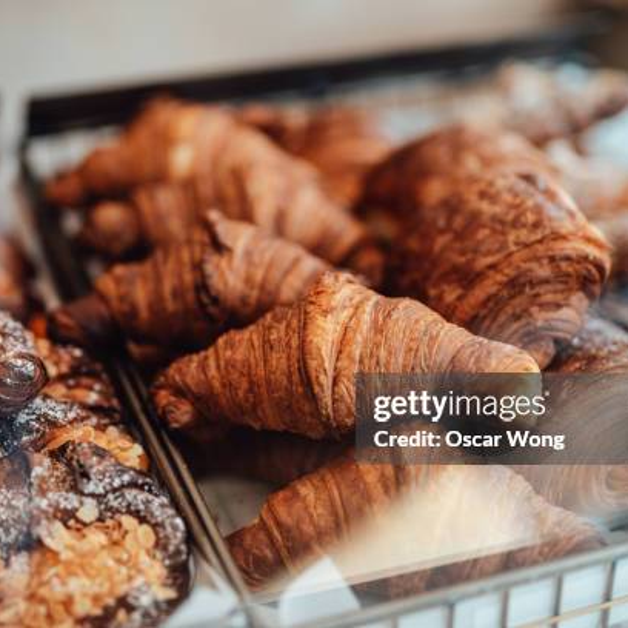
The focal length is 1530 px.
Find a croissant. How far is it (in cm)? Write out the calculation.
Location: (319, 362)
Edges: (153, 396), (528, 356)
Span in the image = sqrt((528 - 153)^2 + (396 - 356)^2) = 377 px
Physical span: about 15.0 cm
Depth = focal length * physical span / span in the image = 1530 * 15.0 / 377 = 60.9 cm
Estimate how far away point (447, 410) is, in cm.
59.8
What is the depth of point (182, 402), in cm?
64.4
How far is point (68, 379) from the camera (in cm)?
66.2
